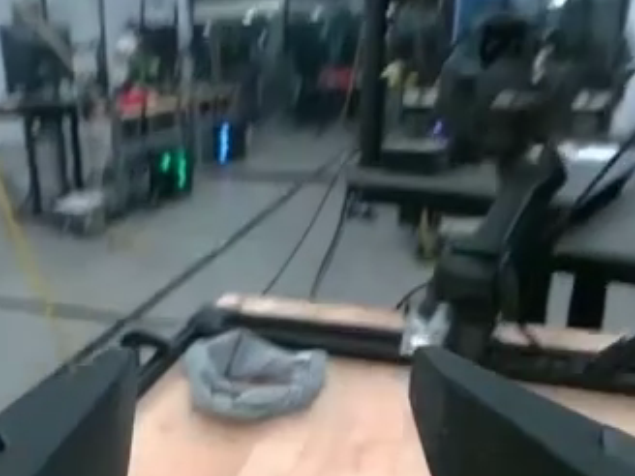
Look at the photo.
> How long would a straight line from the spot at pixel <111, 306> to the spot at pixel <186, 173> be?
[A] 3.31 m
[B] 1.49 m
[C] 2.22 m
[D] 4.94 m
C
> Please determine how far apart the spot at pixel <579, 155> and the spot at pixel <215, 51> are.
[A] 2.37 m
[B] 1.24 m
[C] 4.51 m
C
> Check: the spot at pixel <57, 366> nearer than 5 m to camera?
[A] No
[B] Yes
B
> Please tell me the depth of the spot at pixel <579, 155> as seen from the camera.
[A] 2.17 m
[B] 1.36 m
B
